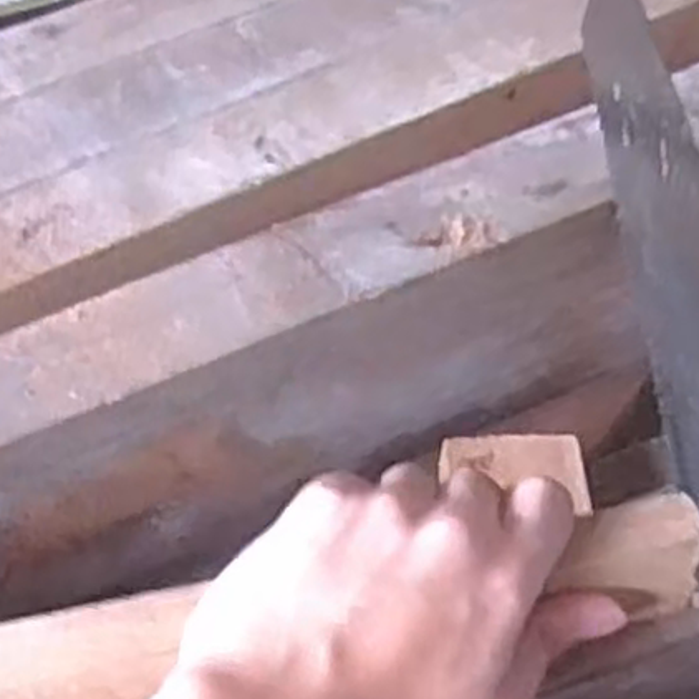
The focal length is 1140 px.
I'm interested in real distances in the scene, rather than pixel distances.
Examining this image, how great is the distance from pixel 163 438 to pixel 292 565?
16.4 cm

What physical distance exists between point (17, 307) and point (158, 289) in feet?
0.192

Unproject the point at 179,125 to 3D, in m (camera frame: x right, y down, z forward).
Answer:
(-0.077, -0.098, 0.525)

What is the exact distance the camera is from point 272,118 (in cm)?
52.8

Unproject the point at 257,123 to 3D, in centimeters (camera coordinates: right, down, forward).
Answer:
(-4.2, -9.7, 52.4)

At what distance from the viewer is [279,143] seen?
51.7 centimetres

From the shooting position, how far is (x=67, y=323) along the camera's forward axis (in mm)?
452

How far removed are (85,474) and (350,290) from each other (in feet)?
0.426

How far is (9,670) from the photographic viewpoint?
320 millimetres

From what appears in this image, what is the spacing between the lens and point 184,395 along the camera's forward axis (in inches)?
17.72

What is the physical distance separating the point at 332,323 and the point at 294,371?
2.6 centimetres

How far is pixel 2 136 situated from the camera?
1.714ft

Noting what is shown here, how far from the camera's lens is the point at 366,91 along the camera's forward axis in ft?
1.770

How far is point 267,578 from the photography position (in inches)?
12.30

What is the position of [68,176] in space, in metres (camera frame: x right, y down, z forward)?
(-0.123, -0.074, 0.506)

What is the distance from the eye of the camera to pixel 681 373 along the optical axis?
374 mm

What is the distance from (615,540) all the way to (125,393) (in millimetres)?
189

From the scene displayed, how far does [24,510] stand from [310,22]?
0.272 meters
